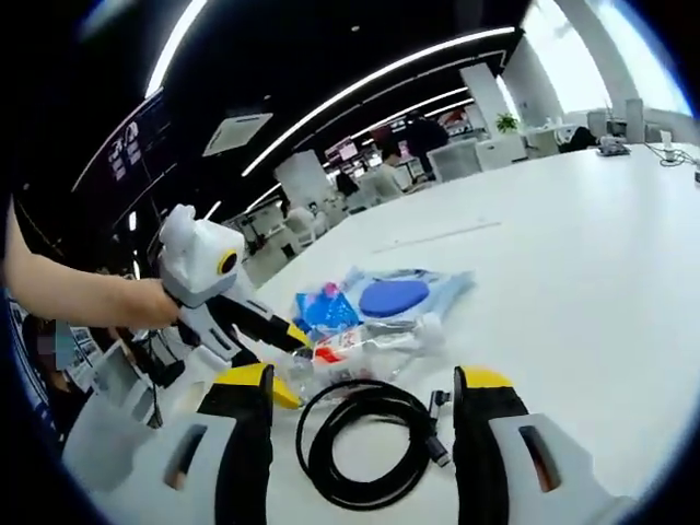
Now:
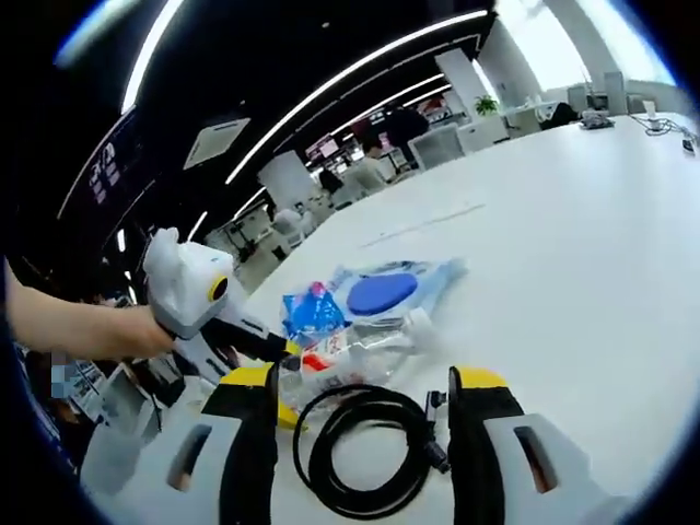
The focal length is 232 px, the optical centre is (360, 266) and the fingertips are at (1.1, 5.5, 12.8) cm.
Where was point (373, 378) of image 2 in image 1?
[381, 376]
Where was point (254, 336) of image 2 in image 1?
[258, 316]
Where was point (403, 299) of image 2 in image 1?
[414, 304]
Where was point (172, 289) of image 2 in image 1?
[182, 257]
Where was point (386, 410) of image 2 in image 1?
[391, 406]
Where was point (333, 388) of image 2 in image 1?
[342, 381]
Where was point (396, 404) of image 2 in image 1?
[401, 401]
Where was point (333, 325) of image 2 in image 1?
[346, 324]
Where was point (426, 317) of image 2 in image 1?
[438, 321]
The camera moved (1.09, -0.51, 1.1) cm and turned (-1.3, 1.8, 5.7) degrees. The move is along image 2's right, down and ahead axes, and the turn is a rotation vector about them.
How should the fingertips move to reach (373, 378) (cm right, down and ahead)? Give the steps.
Match in image 1: (381, 376)
Lens distortion: too large to triangulate
Depth ≈ 18.3 cm
Right of the camera ≈ 1.2 cm
Down from the camera ≈ 9.7 cm
Offset = (right, down, depth) − fingertips = (1.2, 9.7, 18.3) − (1.1, 5.5, 12.8) = (0.1, 4.2, 5.5) cm
Would the fingertips close on that exact spot? no
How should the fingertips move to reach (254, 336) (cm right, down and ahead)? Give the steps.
Match in image 1: (258, 316)
Lens distortion: too large to triangulate
Depth ≈ 21.3 cm
Right of the camera ≈ -10.9 cm
Down from the camera ≈ 7.2 cm
Offset = (right, down, depth) − fingertips = (-10.9, 7.2, 21.3) − (1.1, 5.5, 12.8) = (-12.0, 1.7, 8.5) cm
Would the fingertips close on that exact spot? no
